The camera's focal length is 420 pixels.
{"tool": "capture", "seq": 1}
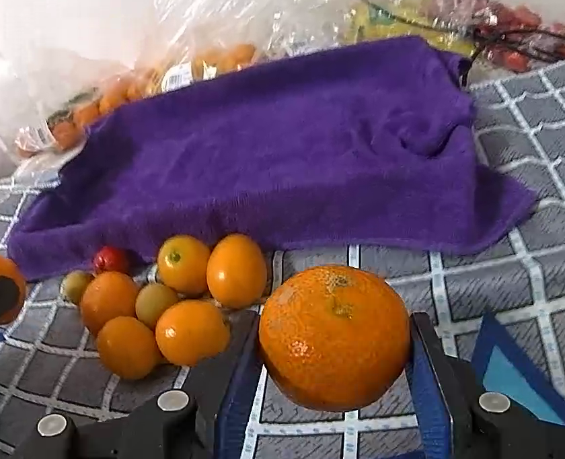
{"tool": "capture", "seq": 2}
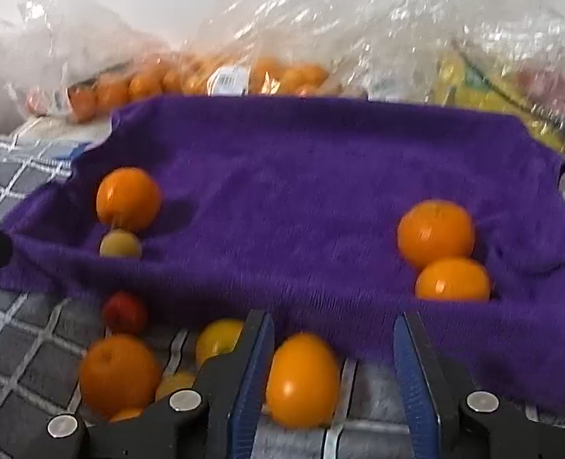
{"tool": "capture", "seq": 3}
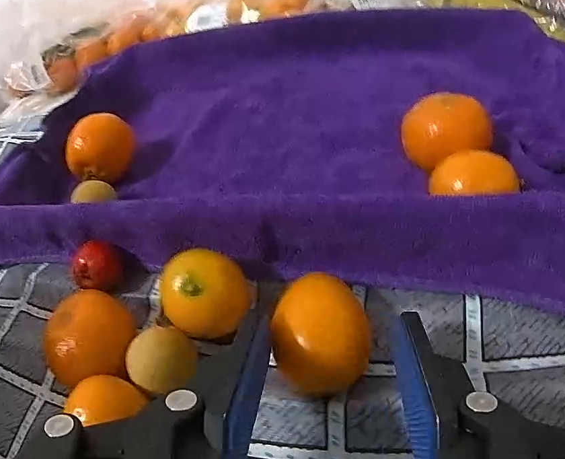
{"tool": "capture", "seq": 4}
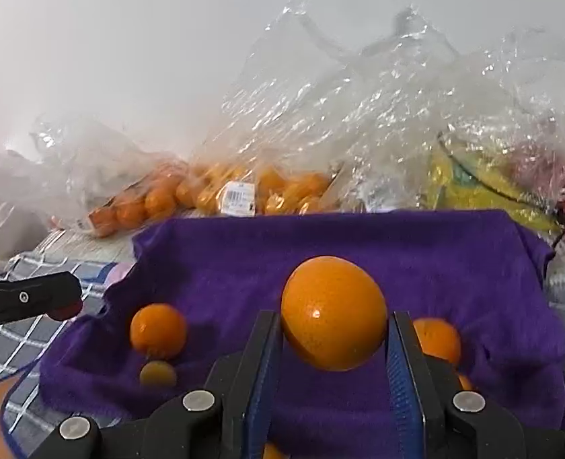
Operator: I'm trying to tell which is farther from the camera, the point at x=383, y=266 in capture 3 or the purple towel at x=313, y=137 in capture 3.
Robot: The purple towel at x=313, y=137 in capture 3
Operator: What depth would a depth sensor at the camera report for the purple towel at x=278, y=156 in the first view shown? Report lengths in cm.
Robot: 30.6 centimeters
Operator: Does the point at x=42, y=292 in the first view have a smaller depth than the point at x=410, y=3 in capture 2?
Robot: Yes
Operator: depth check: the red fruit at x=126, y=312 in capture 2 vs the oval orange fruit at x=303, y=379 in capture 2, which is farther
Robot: The red fruit
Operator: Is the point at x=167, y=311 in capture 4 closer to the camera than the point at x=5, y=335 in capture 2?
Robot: No
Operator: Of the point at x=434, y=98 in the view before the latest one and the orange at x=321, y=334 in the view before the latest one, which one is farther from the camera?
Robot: The point at x=434, y=98 in the view before the latest one
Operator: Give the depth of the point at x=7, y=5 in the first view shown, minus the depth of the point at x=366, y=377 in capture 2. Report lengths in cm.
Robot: 31.8 centimeters
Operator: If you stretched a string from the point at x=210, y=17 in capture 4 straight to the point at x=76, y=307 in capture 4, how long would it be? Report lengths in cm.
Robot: 38.7 centimeters
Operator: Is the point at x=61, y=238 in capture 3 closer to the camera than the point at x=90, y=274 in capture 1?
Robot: Yes
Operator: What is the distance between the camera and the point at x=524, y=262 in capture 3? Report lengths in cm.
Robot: 12.3 centimeters
